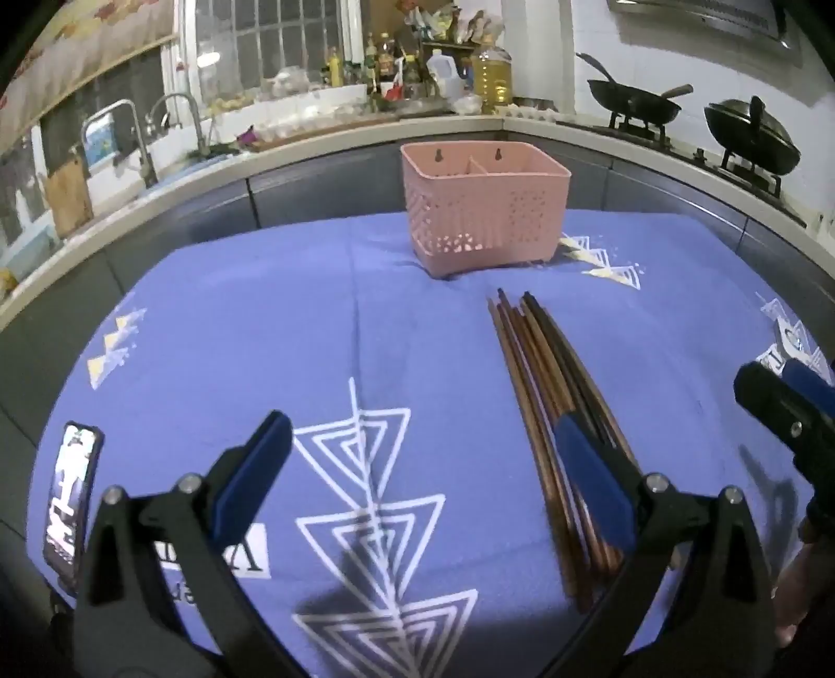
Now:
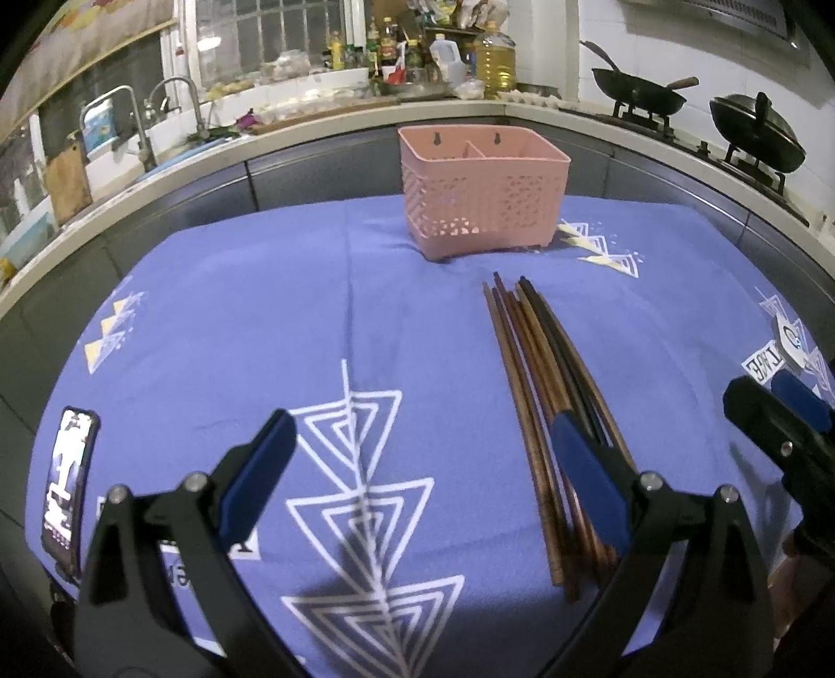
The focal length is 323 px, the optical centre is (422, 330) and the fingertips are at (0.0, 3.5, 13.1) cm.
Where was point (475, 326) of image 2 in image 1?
[482, 342]
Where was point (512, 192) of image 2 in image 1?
[515, 208]
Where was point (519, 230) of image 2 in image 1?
[523, 245]
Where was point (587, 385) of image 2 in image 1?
[594, 397]
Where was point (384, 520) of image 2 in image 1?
[396, 538]
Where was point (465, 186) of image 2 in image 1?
[468, 202]
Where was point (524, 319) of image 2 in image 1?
[530, 335]
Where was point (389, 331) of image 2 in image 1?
[396, 348]
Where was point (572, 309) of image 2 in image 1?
[577, 323]
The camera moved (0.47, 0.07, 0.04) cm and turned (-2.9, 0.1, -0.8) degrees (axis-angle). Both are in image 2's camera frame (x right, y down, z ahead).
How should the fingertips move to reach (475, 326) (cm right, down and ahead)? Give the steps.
In image 1: (482, 342)
Lens distortion: small
Corrected for the turn = (482, 342) rotated by (2.9, -0.1, 0.8) degrees = (481, 326)
Parallax in x = 481 - 475 = 6 px, too small to triangulate
Estimated depth ≈ 24.9 cm
Right of the camera = (x - centre x) * depth / focal length = (475 - 422) * 24.9 / 323 = 4.1 cm
Down from the camera = (y - centre y) * depth / focal length = (326 - 330) * 24.9 / 323 = -0.3 cm
Offset = (right, down, depth) - fingertips = (4.1, -0.3, 24.9) - (0.0, 3.5, 13.1) = (4.1, -3.8, 11.8) cm
Would the fingertips close on that exact spot? no
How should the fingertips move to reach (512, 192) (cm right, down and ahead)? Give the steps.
In image 1: (515, 208)
Lens distortion: small
Corrected for the turn = (515, 208) rotated by (2.9, -0.1, 0.8) degrees = (518, 190)
Parallax in x = 518 - 512 = 6 px, too small to triangulate
Estimated depth ≈ 28.0 cm
Right of the camera ≈ 8.6 cm
Down from the camera ≈ -13.1 cm
Offset = (right, down, depth) - fingertips = (8.6, -13.1, 28.0) - (0.0, 3.5, 13.1) = (8.6, -16.6, 14.9) cm
Would the fingertips close on that exact spot? no
